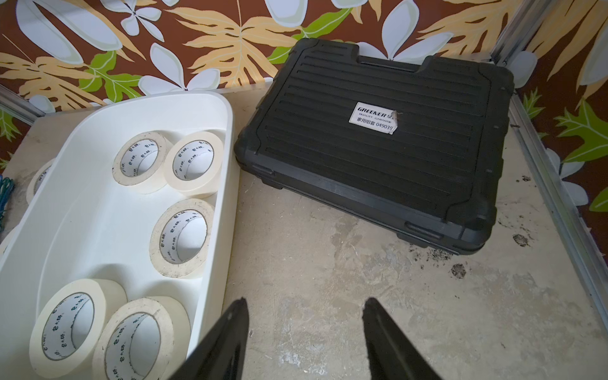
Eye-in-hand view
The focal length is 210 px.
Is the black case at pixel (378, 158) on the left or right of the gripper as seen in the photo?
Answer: right
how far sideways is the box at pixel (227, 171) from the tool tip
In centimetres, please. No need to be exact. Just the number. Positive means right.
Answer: -11
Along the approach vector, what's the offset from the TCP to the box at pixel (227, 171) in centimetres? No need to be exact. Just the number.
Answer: 22
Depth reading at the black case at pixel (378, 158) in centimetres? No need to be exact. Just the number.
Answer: 29
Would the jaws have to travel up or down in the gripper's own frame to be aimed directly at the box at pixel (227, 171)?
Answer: down
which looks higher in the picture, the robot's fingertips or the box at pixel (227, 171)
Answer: the box at pixel (227, 171)
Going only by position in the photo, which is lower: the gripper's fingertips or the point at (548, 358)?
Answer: the point at (548, 358)
